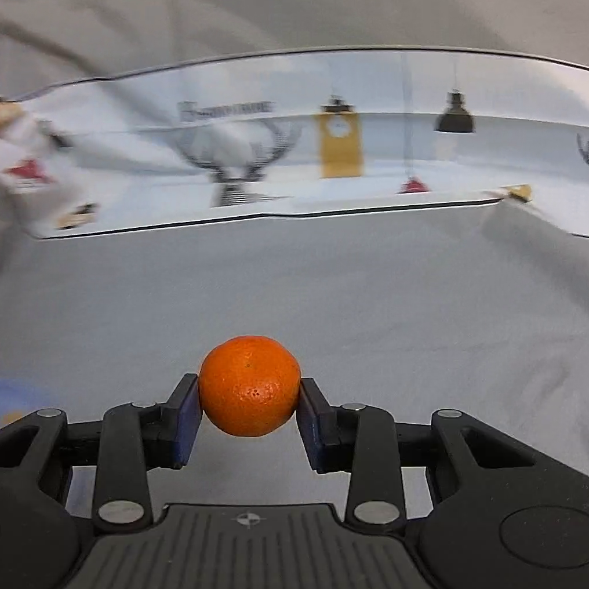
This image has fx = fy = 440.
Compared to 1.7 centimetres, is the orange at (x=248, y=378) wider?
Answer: yes
